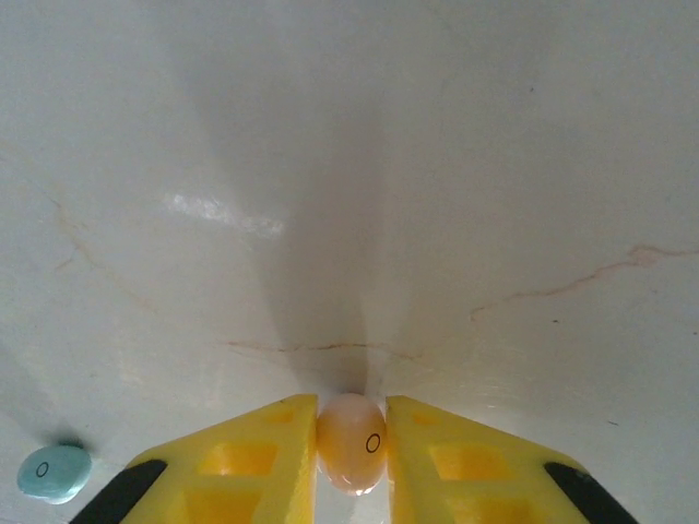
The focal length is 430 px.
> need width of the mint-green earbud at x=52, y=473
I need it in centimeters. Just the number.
2.0
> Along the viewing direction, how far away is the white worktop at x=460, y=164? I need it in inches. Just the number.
2.6
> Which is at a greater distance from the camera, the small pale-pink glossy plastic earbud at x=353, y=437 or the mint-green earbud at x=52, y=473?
mint-green earbud
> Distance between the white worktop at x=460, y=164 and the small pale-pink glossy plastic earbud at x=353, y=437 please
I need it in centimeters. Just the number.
5.4
